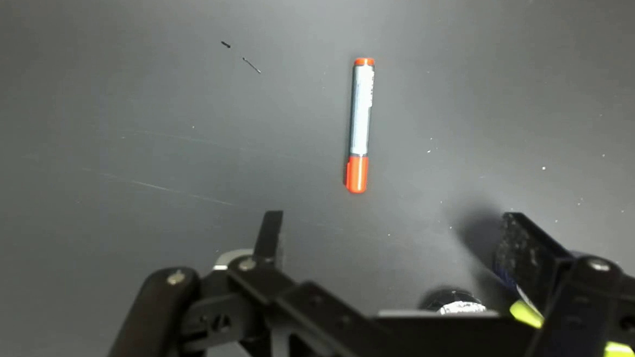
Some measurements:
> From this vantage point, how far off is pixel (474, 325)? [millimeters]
Approx. 92 millimeters
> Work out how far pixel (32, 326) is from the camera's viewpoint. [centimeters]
Approx. 44.6 centimeters
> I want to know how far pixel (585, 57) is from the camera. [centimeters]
Approx. 39.5 centimeters
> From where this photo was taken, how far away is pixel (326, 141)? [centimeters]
Approx. 41.0 centimeters
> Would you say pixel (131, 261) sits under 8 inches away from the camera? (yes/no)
No
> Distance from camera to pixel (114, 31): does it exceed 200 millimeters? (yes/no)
Yes
